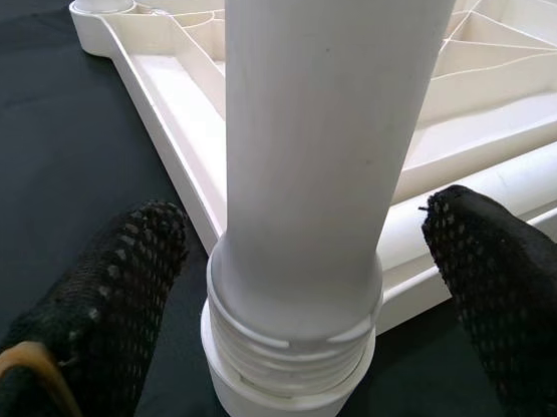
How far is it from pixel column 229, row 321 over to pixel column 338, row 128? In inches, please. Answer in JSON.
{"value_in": 2.3}
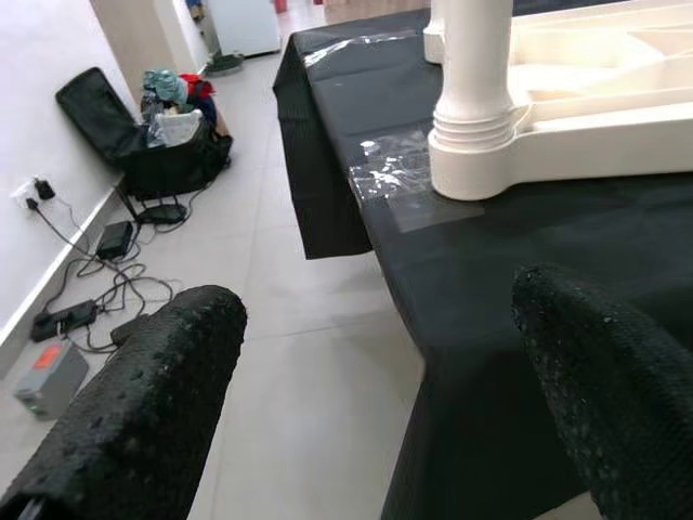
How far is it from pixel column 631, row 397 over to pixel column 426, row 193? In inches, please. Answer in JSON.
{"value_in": 10.0}
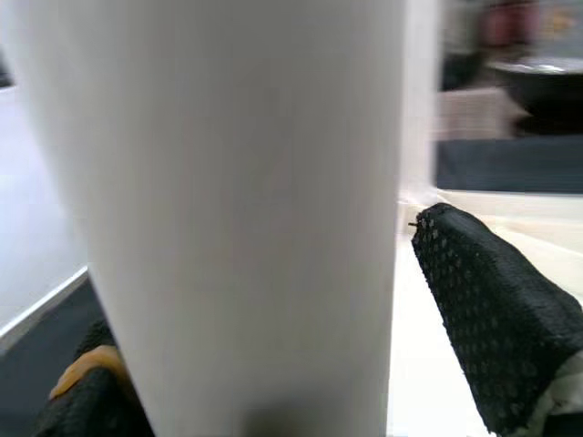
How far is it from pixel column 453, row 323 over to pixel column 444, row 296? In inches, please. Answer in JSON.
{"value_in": 0.3}
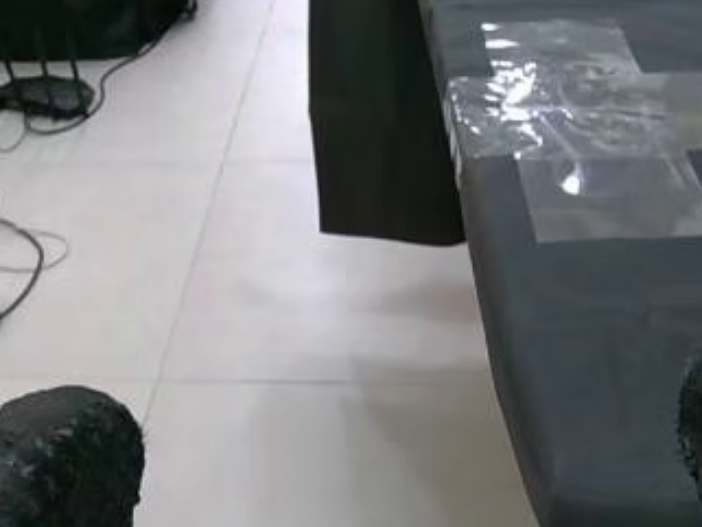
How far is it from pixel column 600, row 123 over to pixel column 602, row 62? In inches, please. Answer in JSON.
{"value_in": 2.0}
